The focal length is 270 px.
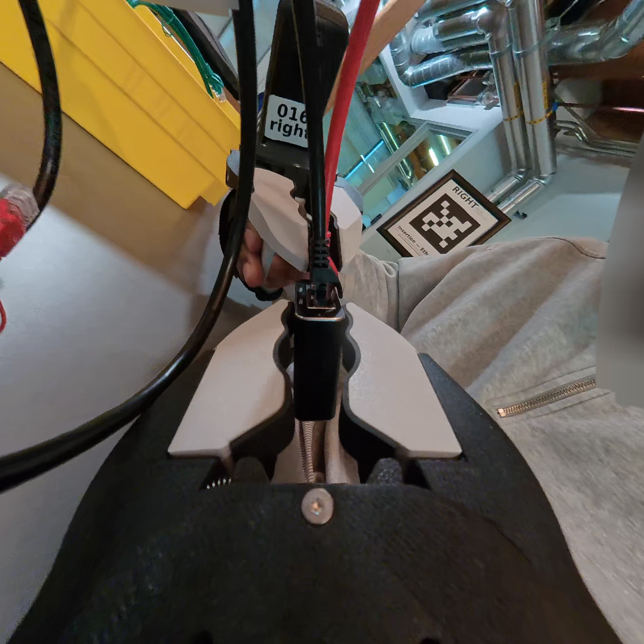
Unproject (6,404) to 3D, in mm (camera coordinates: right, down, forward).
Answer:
(-108, 28, 92)

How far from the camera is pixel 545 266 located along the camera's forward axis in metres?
0.288

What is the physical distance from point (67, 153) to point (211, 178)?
0.364ft

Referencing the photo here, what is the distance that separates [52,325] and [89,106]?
0.232 m

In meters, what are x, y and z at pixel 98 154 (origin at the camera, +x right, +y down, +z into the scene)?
(-0.194, -0.146, 0.235)

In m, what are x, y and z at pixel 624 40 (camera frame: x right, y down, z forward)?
(1.789, -1.668, 1.598)

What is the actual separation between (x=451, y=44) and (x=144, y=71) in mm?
3582

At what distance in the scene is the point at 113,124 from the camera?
242mm

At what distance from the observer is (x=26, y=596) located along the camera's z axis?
72 mm

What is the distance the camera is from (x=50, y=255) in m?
0.140

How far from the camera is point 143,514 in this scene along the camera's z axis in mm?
52

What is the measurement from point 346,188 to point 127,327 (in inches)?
6.51

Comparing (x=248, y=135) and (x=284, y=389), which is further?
(x=248, y=135)

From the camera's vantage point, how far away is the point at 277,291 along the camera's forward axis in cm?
25.5

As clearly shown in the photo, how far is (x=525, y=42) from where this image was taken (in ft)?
6.025

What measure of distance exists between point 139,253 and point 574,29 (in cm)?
314.0

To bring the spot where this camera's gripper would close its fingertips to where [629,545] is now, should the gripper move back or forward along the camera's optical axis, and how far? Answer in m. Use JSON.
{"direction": "forward", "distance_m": 0.021}

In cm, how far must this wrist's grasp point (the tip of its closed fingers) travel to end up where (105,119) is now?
27.1

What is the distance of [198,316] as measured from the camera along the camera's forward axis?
0.662 feet

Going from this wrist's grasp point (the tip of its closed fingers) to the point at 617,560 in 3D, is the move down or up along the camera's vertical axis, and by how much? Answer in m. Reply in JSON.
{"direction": "down", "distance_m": 0.154}

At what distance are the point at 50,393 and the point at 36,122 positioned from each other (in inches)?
8.84

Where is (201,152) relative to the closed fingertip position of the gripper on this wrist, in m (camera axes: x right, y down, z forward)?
(-0.117, -0.156, 0.119)

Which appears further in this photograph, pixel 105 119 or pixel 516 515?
pixel 105 119

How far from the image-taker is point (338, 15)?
0.162 m

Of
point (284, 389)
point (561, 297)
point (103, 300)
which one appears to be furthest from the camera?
point (561, 297)

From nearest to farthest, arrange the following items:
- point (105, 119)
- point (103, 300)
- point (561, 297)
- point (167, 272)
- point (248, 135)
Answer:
point (248, 135) → point (103, 300) → point (167, 272) → point (105, 119) → point (561, 297)

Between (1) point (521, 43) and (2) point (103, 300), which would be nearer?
(2) point (103, 300)
